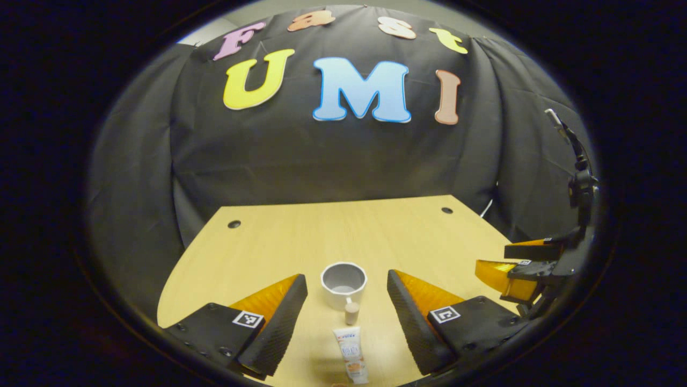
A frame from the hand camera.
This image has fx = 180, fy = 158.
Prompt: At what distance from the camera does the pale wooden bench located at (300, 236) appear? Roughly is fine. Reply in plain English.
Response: Looking through the camera, the pale wooden bench located at (300, 236) is about 0.52 meters away.

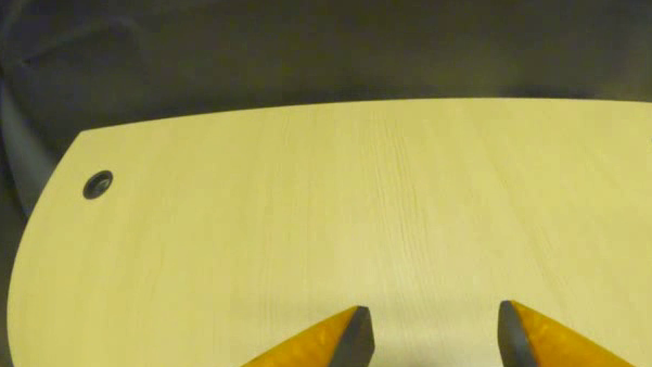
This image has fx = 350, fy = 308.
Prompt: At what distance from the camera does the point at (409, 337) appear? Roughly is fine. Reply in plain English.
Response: Looking through the camera, the point at (409, 337) is about 0.25 meters away.

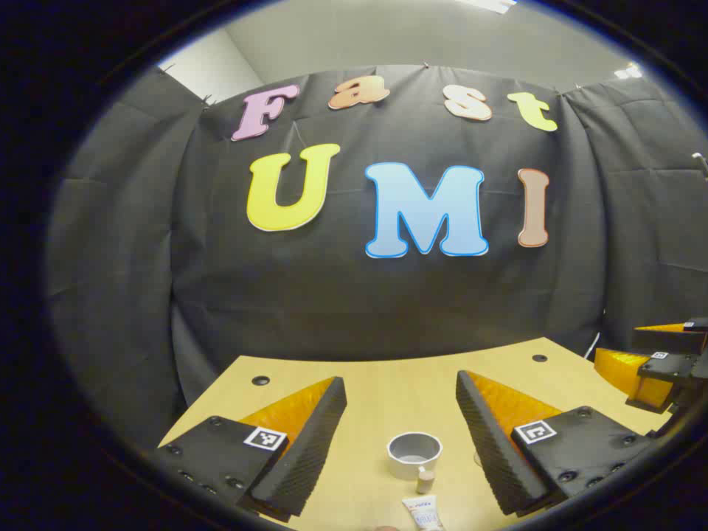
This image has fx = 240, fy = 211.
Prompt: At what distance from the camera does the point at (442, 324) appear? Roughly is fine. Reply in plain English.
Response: Looking through the camera, the point at (442, 324) is about 0.72 meters away.

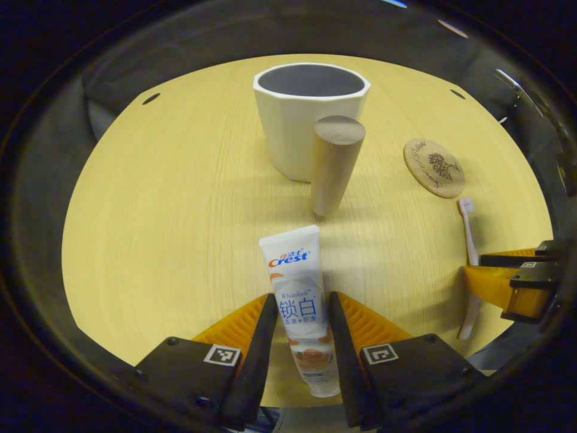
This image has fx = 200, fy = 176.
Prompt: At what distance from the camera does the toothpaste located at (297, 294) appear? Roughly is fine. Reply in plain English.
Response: Looking through the camera, the toothpaste located at (297, 294) is about 0.12 meters away.

